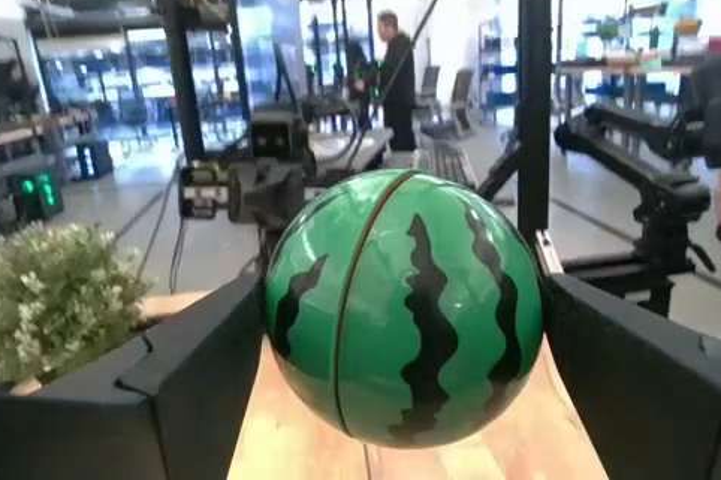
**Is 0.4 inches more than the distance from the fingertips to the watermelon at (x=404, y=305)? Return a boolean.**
False

